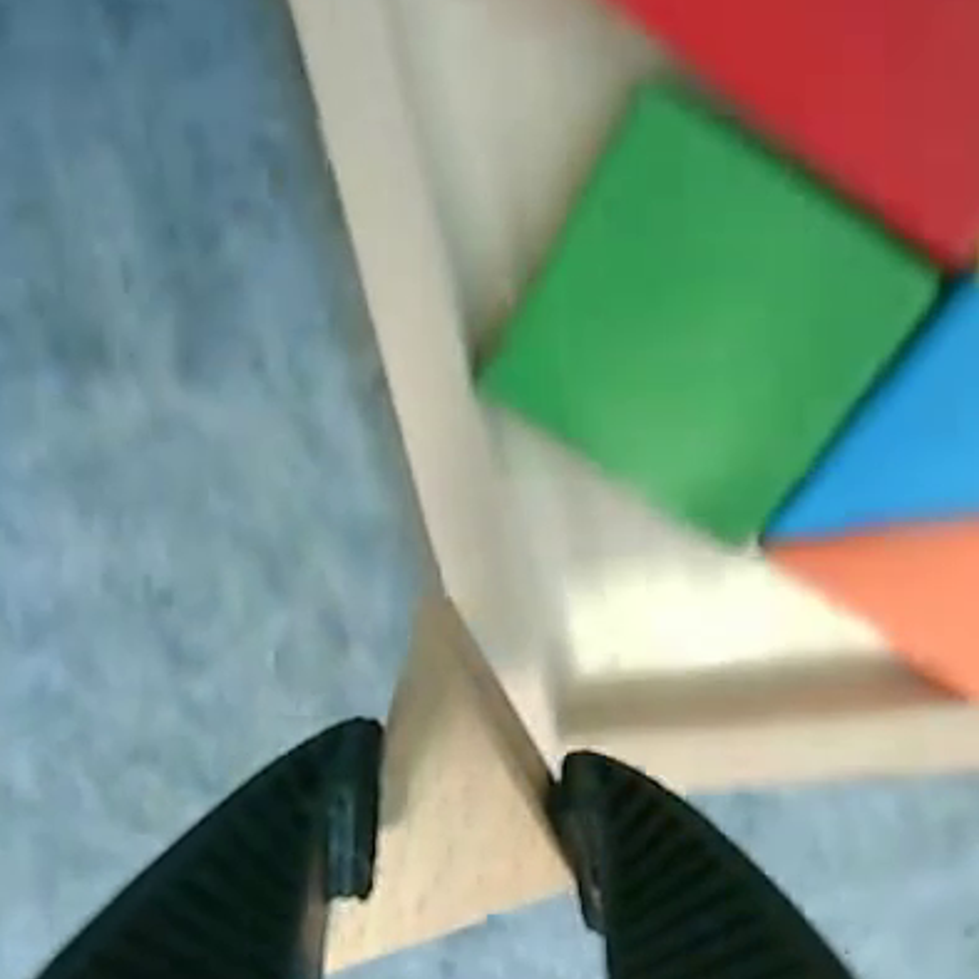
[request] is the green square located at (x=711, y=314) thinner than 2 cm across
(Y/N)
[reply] N.
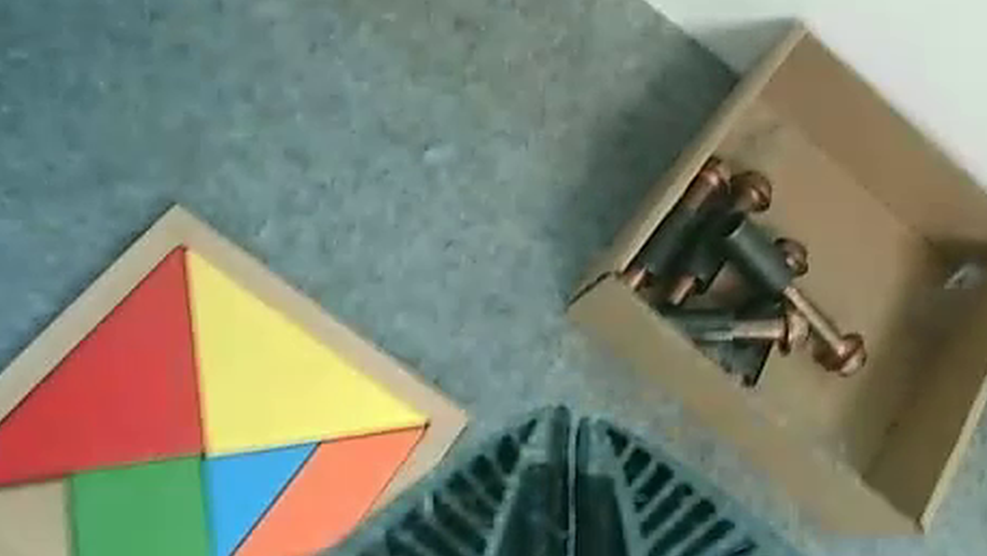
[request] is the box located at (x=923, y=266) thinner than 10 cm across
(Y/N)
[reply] N.
